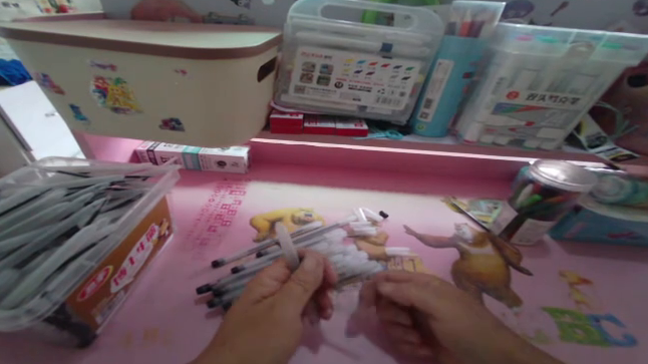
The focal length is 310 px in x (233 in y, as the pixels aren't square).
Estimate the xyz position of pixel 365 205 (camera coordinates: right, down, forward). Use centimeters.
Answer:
(6.1, 4.4, 48.0)

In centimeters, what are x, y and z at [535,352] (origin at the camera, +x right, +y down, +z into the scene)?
(14.2, 15.0, 24.3)

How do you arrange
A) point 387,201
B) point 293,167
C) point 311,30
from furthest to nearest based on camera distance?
point 293,167, point 387,201, point 311,30

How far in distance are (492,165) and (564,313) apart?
1.150ft

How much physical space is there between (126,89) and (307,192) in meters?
0.309

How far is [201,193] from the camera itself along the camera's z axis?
18.34 inches

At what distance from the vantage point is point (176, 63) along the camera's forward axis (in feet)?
0.751

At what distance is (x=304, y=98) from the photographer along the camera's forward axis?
354 mm

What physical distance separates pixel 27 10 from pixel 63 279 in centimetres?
138.9

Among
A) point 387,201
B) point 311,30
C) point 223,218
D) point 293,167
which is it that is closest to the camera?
point 311,30

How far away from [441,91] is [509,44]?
8.2 centimetres

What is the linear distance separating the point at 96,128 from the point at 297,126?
212mm

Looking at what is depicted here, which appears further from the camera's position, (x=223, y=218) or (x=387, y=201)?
(x=387, y=201)

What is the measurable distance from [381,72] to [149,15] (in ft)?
1.024

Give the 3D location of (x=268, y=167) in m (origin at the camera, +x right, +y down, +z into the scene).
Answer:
(-0.097, -0.036, 0.539)

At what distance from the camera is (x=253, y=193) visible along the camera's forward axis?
0.477 meters

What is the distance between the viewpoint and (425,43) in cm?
31.1

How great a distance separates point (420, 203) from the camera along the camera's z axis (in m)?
0.491

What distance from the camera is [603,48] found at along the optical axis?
263mm

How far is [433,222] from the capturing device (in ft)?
1.481

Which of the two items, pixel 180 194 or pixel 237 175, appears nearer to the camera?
pixel 180 194

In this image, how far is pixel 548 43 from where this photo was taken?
0.266 meters

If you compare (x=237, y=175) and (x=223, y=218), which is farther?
(x=237, y=175)
